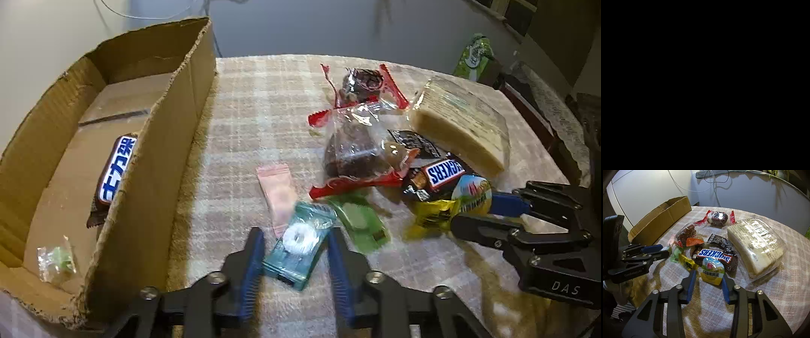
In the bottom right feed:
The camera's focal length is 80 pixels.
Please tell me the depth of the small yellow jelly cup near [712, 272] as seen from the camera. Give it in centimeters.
10.8

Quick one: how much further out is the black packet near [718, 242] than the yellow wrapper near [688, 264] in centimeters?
2.4

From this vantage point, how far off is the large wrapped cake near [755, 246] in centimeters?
10.8

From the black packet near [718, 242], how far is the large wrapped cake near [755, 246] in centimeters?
7.2

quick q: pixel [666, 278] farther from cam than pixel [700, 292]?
Yes

